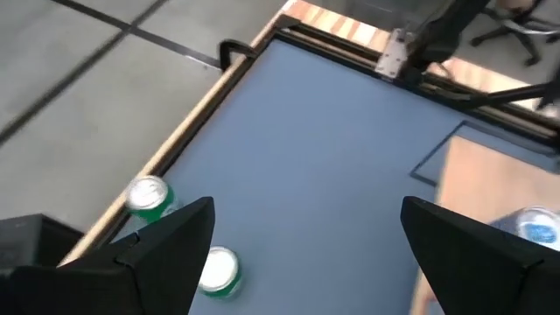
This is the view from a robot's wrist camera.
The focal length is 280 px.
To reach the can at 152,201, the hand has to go left.
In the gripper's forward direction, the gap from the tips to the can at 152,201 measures 265 mm.
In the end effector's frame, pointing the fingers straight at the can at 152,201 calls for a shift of 200 mm to the left and 141 mm down.
